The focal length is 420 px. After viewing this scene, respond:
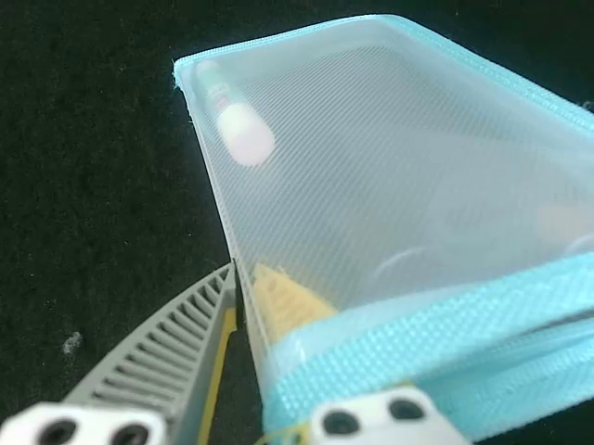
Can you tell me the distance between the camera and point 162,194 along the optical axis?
0.704 feet

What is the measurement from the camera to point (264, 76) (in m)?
0.226

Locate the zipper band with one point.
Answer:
[437, 334]

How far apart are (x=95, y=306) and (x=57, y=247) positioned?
0.113 feet

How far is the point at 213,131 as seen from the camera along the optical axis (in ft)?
0.700

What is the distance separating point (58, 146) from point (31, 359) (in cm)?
10.4

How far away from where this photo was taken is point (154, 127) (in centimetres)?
21.7

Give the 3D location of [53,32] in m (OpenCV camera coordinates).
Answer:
(-0.120, -0.094, 0.216)

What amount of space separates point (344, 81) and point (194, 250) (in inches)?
4.67

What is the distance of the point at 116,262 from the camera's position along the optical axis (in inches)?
8.19

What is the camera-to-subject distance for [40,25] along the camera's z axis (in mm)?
217

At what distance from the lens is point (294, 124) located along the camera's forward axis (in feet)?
0.701

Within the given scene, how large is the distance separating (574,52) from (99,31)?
25.7cm

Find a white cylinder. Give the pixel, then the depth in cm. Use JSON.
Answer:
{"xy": [232, 120], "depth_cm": 21.4}

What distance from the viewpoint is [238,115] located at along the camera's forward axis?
215 millimetres

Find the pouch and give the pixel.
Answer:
(390, 185)

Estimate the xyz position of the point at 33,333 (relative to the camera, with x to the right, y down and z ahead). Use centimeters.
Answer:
(-12.2, 5.6, 20.3)
